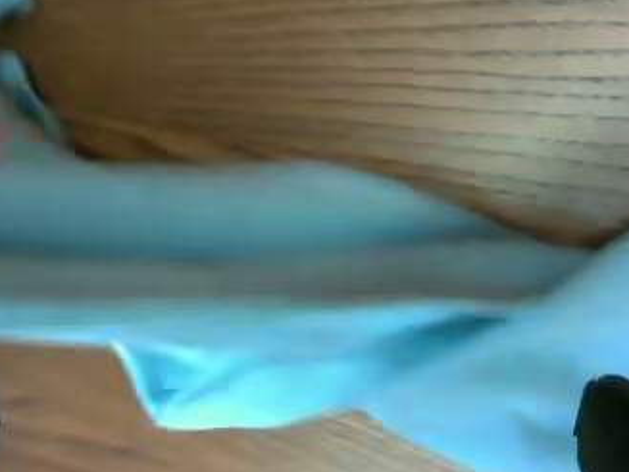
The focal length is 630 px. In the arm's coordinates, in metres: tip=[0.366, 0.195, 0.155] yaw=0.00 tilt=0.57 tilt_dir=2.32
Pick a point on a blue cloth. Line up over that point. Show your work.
Blue cloth: pixel (297, 293)
Spot straight below the gripper: (448, 268)
Offset right in the image ≈ -0.050 m
Offset up in the image ≈ -0.009 m
Image right, in the arm's axes = (cos(yaw), sin(yaw)) = (cos(0.00), sin(0.00)) = (1.000, 0.000)
Image up, in the arm's axes = (-sin(yaw), cos(yaw)) = (0.000, 1.000)
Move = offset right × image right + offset up × image up = -0.050 × (1.000, 0.000) + (-0.009) × (0.000, 1.000) = (-0.050, -0.009) m
Goal = tip + move = (0.366, 0.195) + (-0.050, -0.009) = (0.316, 0.186) m
Length of the move = √((-0.050)² + (-0.009)²) = 0.051 m
Lined up to begin with (within 0.02 m)? 0.051 ≥ 0.02, so no
